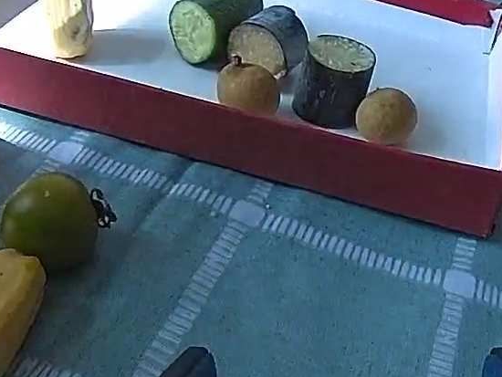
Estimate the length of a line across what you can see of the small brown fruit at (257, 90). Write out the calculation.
Physical size: about 3.0 cm
Edges: (218, 76), (279, 98)
Size in pixels = sqrt((279 - 218)^2 + (98 - 76)^2) = 65 px
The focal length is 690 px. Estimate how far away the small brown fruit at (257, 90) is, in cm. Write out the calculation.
Depth = focal length * physical size / size in pixels = 690 * 3.0 / 65 = 31.8 cm
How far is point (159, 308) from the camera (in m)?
0.230
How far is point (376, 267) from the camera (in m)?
0.269
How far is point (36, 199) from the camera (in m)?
0.217
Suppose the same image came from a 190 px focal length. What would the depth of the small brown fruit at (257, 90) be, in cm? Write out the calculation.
Depth = focal length * physical size / size in pixels = 190 * 3.0 / 65 = 8.8 cm
